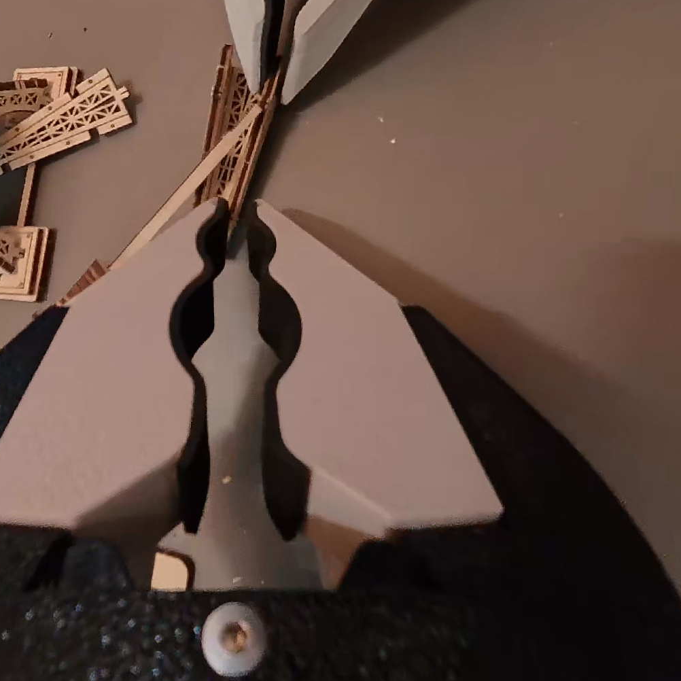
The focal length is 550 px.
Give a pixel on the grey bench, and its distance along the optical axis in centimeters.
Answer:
(576,176), 15.0 centimeters

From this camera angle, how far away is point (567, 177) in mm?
150

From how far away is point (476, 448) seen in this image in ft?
0.26

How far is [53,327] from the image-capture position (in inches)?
3.35

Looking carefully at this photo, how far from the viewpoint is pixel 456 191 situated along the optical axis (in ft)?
0.50

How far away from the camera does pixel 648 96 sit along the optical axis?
5.85 inches

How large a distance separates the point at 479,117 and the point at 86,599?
5.78 inches

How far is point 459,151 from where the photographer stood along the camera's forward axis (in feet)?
0.50

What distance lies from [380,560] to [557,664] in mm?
17

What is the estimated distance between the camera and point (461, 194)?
153 millimetres

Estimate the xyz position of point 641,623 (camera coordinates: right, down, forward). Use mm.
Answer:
(29, 27, 66)

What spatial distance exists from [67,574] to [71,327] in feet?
0.14

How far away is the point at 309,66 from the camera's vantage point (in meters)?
0.14

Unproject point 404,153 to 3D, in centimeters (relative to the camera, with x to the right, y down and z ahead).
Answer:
(1.7, -5.4, 15.5)

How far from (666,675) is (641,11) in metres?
0.15
